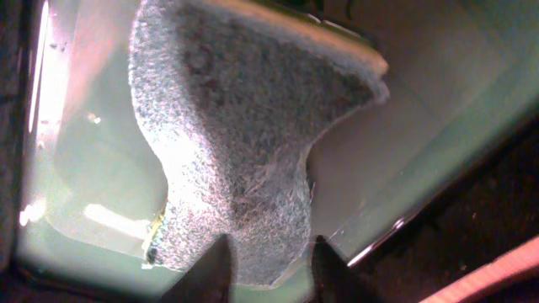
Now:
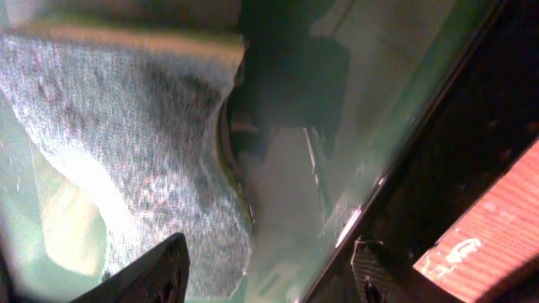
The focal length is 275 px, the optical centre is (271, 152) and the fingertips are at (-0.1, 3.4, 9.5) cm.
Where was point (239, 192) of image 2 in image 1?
[309, 188]
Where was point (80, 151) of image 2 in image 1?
[194, 126]
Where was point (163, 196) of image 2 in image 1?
[259, 184]
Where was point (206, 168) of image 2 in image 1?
[300, 162]
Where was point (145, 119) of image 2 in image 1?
[287, 107]
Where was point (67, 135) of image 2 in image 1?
[189, 107]
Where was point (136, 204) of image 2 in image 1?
[232, 187]
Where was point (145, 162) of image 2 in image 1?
[264, 148]
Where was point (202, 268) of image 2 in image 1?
[257, 256]
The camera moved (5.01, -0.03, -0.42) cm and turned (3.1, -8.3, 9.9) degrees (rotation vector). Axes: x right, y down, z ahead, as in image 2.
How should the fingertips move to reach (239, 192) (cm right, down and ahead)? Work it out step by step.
In image 1: (309, 188)
Lens distortion: small
Without the rotation = (309, 188) rotated by (-3.1, 8.3, -9.9) degrees = (358, 194)
Disparity in x = 358 − 239 = 119 px
Pixels from centre = 358 − 271 = 87 px
Depth = (focal length × move right − pixels from centre × move ahead) ÷ disparity = (275 × 5.01 − 87 × (-0.42)) ÷ 119 = (1377.75 − (-36.54)) ÷ 119 = 1414.29 ÷ 119 = 11.9 cm
Right of the camera = (x − centre x) × depth ÷ focal length = (239 − 271) × 11.9 ÷ 275 = -1.4 cm
Down from the camera = (y − centre y) × depth ÷ focal length = (192 − 152) × 11.9 ÷ 275 = 1.7 cm
From the fingertips = (right, down, depth) − fingertips = (-1.4, 1.7, 11.9) − (-0.1, 3.4, 9.5) = (-1.3, -1.7, 2.4) cm
Between the fingers? no
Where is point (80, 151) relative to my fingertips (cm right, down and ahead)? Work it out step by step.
In image 1: (194, 126)
Lens distortion: small
Without the rotation = (194, 126) rotated by (-3.1, 8.3, -9.9) degrees = (234, 151)
Disparity in x = 234 − 80 = 154 px
Pixels from centre = 234 − 271 = -37 px
Depth = (focal length × move right − pixels from centre × move ahead) ÷ disparity = (275 × 5.01 − (-37) × (-0.42)) ÷ 154 = (1377.75 − 15.54) ÷ 154 = 1362.21 ÷ 154 = 8.8 cm
Right of the camera = (x − centre x) × depth ÷ focal length = (80 − 271) × 8.8 ÷ 275 = -6.1 cm
Down from the camera = (y − centre y) × depth ÷ focal length = (151 − 152) × 8.8 ÷ 275 = 0.0 cm
From the fingertips = (right, down, depth) − fingertips = (-6.1, 0.0, 8.8) − (-0.1, 3.4, 9.5) = (-6.0, -3.4, -0.7) cm
Between the fingers? no
